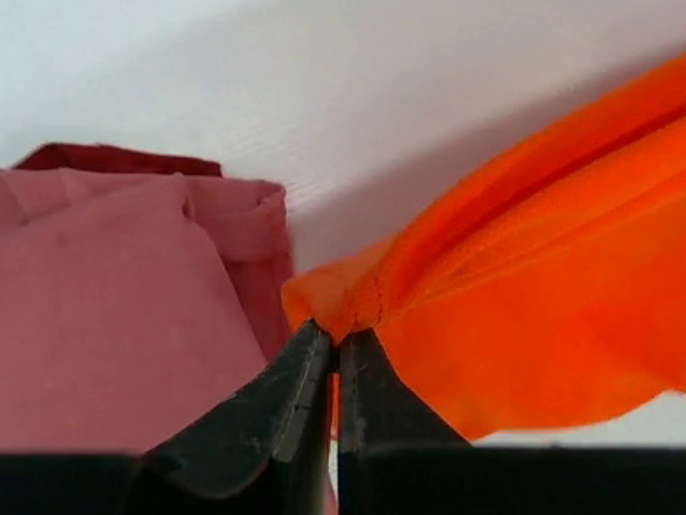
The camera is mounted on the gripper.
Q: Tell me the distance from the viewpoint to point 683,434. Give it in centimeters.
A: It's about 42.7 centimeters away.
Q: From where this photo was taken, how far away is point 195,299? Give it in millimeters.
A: The camera is 318 millimeters from point 195,299.
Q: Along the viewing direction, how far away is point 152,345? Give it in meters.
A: Close to 0.317 meters.
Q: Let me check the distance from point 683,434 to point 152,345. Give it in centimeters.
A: approx 32.8 centimeters
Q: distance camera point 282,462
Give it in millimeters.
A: About 74 millimeters from the camera.
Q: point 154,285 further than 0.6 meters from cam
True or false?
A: false
